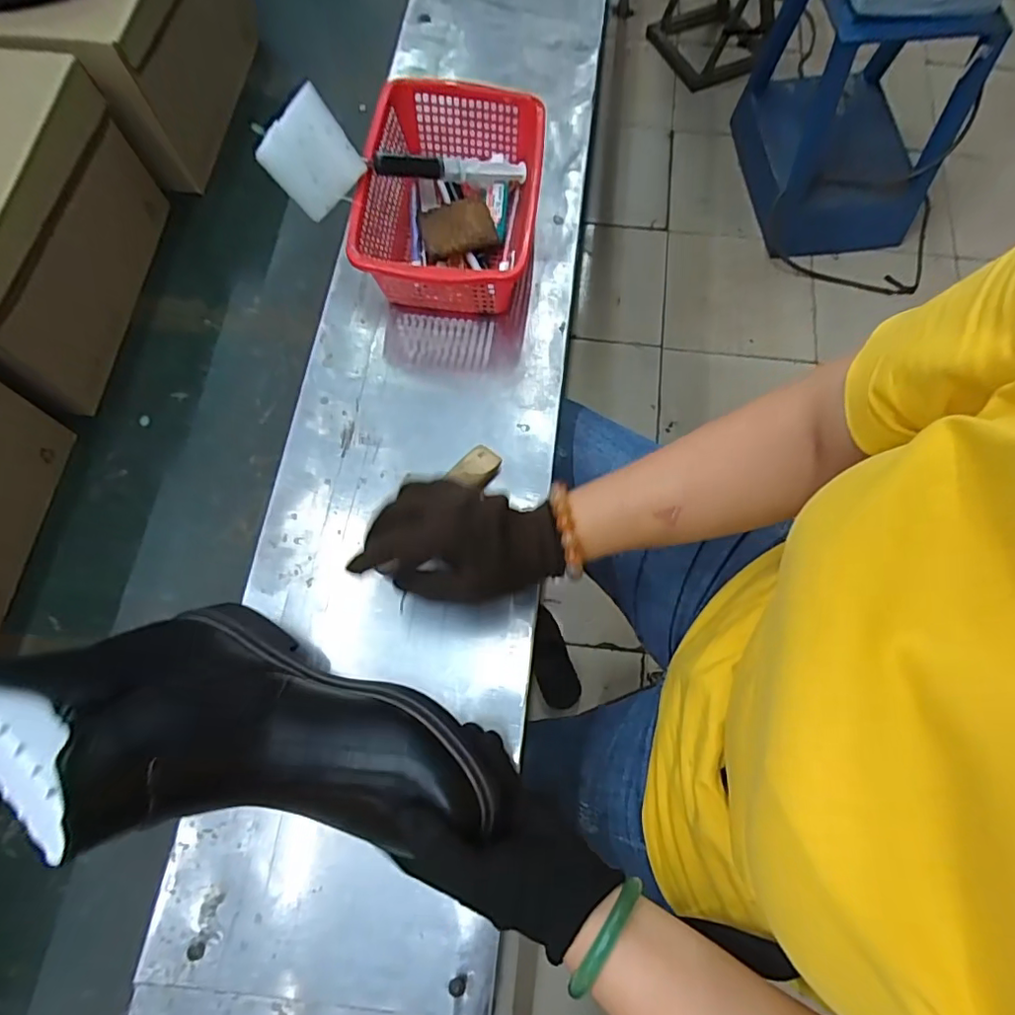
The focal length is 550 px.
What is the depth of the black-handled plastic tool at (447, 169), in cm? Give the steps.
Edges: (369, 166), (526, 173)
Physical span across the view ≈ 14.4 cm
Apparent span = √((526 − 369)² + (173 − 166)²) = 157 px
Depth = focal length × physical span / apparent span = 550 × 14.4 / 157 = 50.4 cm
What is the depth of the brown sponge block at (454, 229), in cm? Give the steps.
Edges: (421, 241), (492, 219)
Physical span across the view ≈ 6.8 cm
Apparent span = √((492 − 421)² + (241 − 219)²) = 74 px
Depth = focal length × physical span / apparent span = 550 × 6.8 / 74 = 50.5 cm
